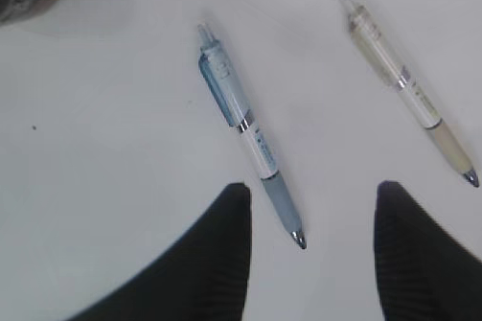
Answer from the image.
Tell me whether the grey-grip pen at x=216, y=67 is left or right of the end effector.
The grey-grip pen at x=216, y=67? left.
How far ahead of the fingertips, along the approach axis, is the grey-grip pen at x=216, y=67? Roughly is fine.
Something like 140 mm.
